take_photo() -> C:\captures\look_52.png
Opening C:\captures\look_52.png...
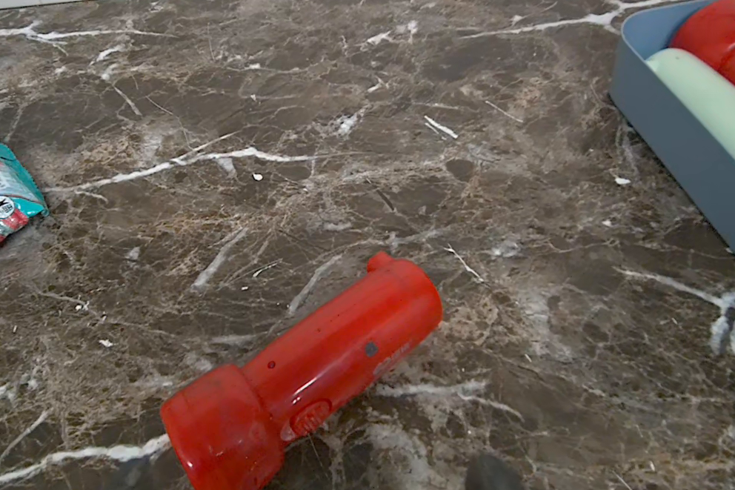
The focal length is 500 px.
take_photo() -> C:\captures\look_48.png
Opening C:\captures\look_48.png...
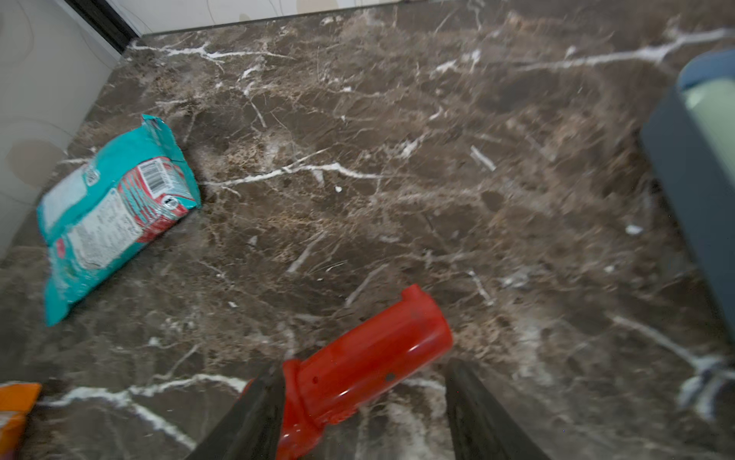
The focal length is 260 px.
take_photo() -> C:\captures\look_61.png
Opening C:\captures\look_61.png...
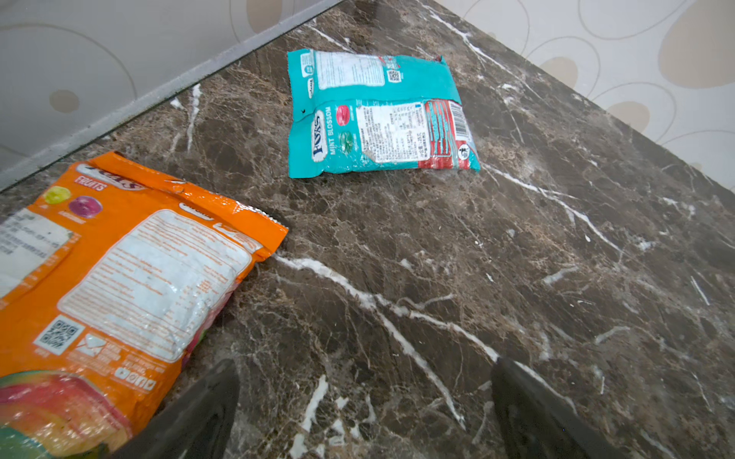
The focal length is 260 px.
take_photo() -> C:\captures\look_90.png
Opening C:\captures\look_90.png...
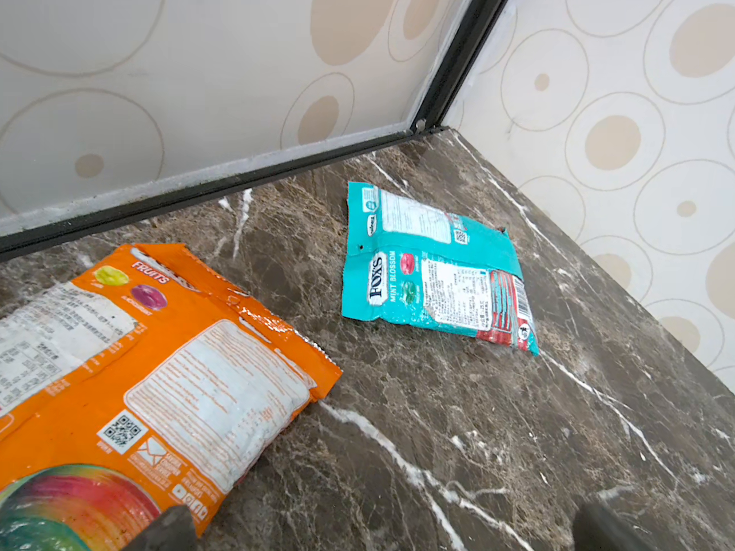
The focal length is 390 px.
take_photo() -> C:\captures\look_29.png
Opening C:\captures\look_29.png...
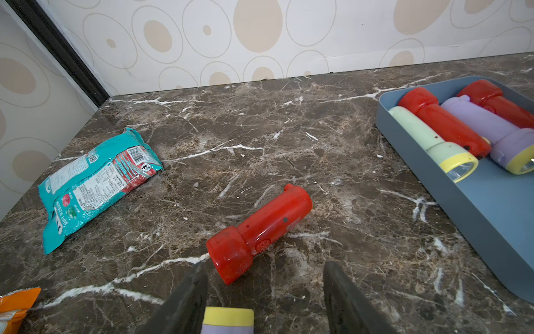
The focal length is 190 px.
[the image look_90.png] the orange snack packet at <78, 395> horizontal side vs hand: Left
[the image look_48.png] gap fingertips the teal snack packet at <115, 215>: 25.9 cm
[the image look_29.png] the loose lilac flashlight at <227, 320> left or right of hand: Left
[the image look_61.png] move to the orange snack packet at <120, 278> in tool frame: 11.8 cm left / 1.2 cm up / 3.9 cm forward
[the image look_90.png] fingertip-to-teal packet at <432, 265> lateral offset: 3.9 cm right
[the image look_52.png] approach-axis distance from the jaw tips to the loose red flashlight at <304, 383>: 8.0 cm
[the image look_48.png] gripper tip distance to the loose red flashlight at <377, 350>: 4.6 cm
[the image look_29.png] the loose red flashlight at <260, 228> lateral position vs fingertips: 0.5 cm left
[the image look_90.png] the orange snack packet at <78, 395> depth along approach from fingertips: 5.4 cm
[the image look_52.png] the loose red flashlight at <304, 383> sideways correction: 0.2 cm left
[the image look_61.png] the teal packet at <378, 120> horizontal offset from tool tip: 1.2 cm right
